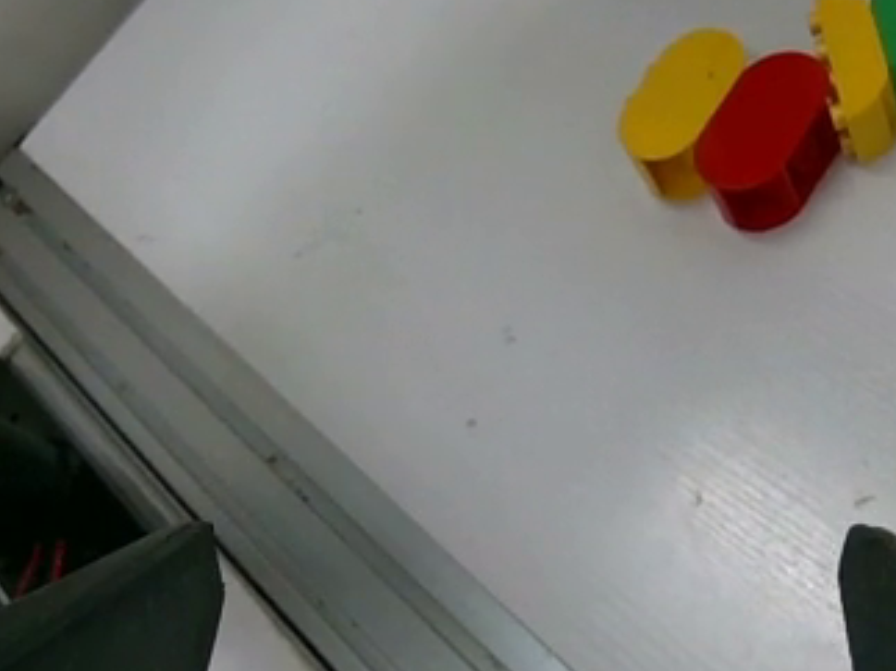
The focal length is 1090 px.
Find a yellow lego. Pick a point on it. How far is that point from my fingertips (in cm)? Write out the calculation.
Where the fingertips would meet: pixel (524, 554), depth ≈ 14.9 cm
Yellow lego: pixel (689, 81), depth ≈ 42.8 cm
Ahead = object depth - fingertip depth = 42.8 - 14.9 = 27.9 cm
Right of the fingertips ≈ 5.4 cm
Down from the fingertips ≈ -15.0 cm
Total distance = √(ahead² + right² + down²) = √(27.9² + 5.4² + (-15.0)²) = 32.1 cm
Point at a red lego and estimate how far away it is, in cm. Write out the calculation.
Location: (769, 145)
Edge pixels: (723, 212), (822, 65)
Size in the image = √((822 - 723)² + (212 - 65)²) = 177 px
Real size ≈ 6.5 cm
Distance from the camera = focal length · real size / size in the image = 1090 · 6.5 / 177 = 40.0 cm
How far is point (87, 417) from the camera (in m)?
0.54
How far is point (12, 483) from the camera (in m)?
0.47
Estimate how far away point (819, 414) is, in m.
0.39
